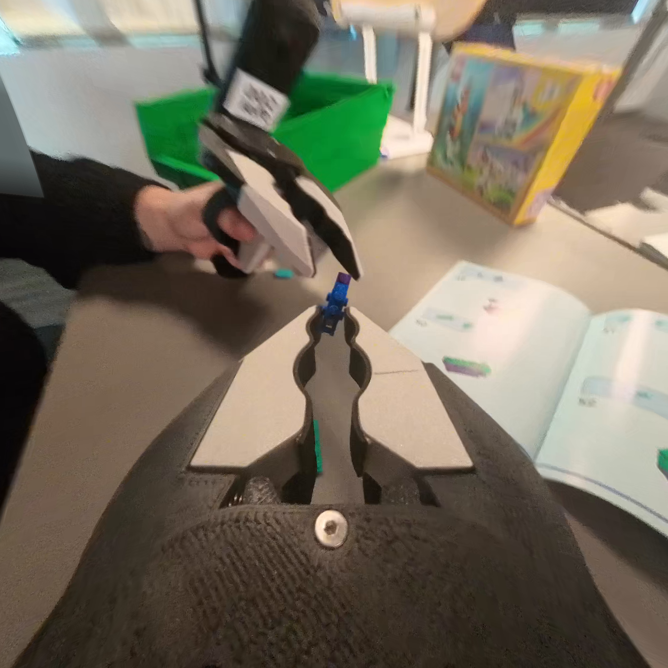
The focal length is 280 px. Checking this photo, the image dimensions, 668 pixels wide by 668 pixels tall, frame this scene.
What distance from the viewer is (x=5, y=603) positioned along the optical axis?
5.25 inches

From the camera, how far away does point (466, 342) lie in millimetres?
221

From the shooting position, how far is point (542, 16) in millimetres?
1259

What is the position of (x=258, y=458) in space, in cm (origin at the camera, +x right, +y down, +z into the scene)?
(-1.8, 2.9, 6.6)

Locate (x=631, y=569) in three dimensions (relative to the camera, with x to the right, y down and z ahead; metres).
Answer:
(0.150, 0.118, 0.141)

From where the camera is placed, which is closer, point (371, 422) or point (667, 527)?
point (371, 422)

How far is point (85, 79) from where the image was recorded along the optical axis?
1.87 metres

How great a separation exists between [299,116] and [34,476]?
0.60 metres

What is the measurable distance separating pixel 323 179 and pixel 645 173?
43.6 cm

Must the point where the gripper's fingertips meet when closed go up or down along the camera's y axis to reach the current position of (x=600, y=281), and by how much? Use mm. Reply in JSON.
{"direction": "up", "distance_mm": 39}

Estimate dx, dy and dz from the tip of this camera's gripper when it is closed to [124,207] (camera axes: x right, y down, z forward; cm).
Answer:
(-19.4, -10.3, 10.6)

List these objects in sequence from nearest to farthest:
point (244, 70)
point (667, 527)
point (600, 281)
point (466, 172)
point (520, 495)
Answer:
1. point (520, 495)
2. point (667, 527)
3. point (244, 70)
4. point (600, 281)
5. point (466, 172)

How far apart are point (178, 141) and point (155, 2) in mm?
2503

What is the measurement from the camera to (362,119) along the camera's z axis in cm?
37.6

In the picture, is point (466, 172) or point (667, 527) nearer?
point (667, 527)

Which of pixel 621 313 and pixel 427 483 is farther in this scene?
pixel 621 313

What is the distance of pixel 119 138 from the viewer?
2130 mm

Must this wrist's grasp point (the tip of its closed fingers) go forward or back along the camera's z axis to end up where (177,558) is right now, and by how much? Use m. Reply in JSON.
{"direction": "back", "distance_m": 0.107}

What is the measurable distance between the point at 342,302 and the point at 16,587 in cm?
21.3

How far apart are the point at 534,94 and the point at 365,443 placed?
0.40 metres

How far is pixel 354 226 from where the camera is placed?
1.152 ft

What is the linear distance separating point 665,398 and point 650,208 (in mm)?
372

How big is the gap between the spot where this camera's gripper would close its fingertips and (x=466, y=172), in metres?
0.37

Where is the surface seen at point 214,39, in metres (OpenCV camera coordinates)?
(-0.844, -2.071, 1.973)

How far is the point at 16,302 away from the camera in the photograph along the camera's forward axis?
1364 millimetres

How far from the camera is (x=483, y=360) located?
207mm

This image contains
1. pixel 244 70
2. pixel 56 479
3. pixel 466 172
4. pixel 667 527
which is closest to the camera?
pixel 667 527
